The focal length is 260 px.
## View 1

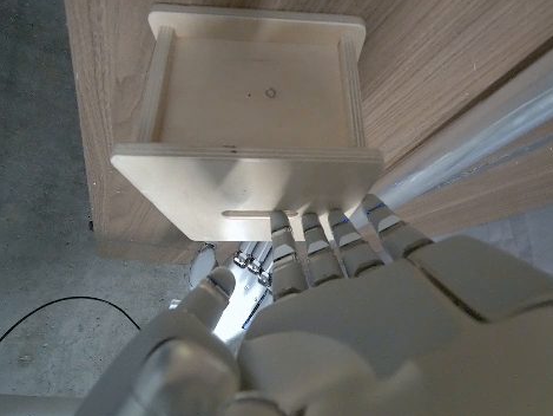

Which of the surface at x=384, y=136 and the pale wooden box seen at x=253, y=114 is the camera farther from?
surface at x=384, y=136

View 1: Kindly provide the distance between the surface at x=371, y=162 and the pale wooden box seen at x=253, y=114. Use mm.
77

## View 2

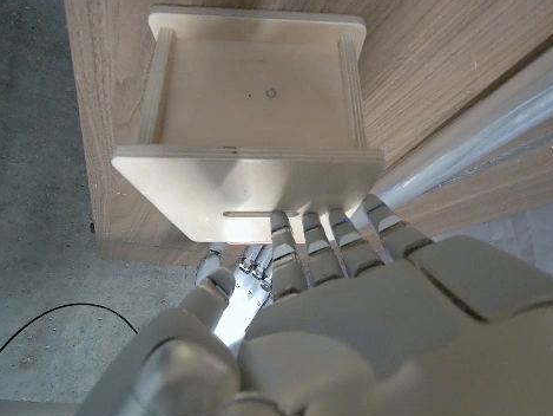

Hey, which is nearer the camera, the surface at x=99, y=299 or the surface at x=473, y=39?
surface at x=473, y=39

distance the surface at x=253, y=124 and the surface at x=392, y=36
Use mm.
133

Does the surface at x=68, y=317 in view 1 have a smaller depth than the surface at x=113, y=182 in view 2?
No.

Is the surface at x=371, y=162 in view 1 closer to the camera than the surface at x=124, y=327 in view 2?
Yes.

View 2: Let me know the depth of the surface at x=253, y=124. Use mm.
151

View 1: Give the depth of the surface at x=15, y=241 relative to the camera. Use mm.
747

